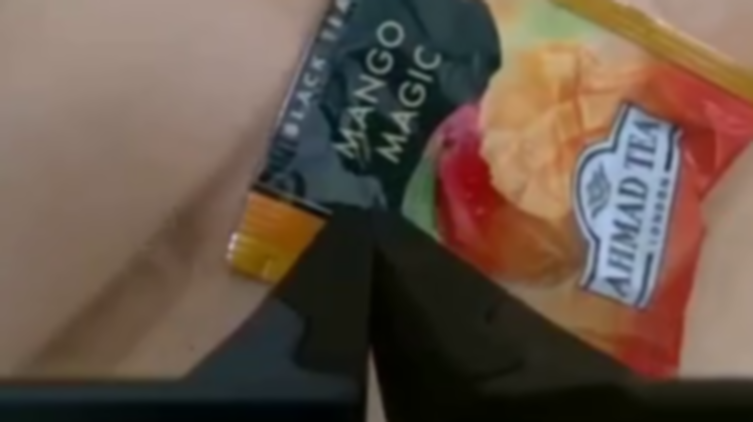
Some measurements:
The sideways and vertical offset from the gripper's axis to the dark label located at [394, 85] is 0.3 centimeters right and 2.5 centimeters up.
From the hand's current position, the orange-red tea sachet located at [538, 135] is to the right.
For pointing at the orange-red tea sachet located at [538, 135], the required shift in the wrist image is up.
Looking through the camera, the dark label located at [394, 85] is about 10.3 centimeters away.
